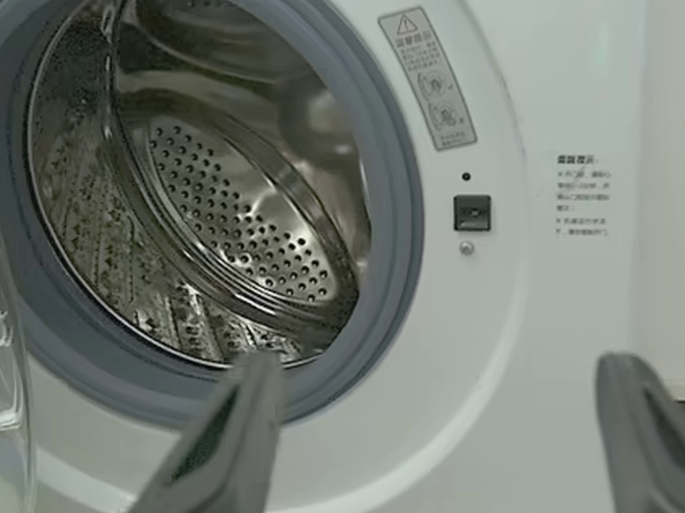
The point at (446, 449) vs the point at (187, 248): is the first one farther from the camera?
nope

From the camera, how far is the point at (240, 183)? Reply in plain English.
The camera's distance to the point at (240, 183) comes out to 94.3 centimetres.

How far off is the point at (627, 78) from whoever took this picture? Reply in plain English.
The z-distance from the camera to the point at (627, 78) is 41.3 centimetres.

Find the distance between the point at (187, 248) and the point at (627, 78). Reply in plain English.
From the point at (187, 248) to the point at (627, 78) it is 66.8 centimetres.

